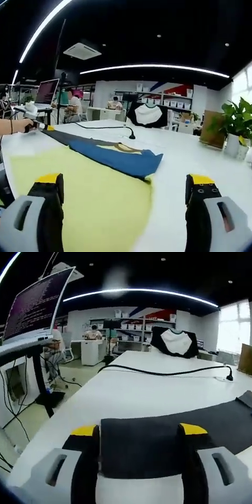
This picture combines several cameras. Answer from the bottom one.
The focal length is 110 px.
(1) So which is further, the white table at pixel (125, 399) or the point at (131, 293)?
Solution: The point at (131, 293).
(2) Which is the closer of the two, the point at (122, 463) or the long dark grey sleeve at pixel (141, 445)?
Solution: The point at (122, 463).
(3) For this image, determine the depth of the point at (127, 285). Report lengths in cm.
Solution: 277.3 centimetres.
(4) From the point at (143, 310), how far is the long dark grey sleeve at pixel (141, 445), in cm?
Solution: 554.1 centimetres.
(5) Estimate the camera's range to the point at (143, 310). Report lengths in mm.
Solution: 4509 millimetres.
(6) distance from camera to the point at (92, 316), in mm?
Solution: 4912 millimetres.
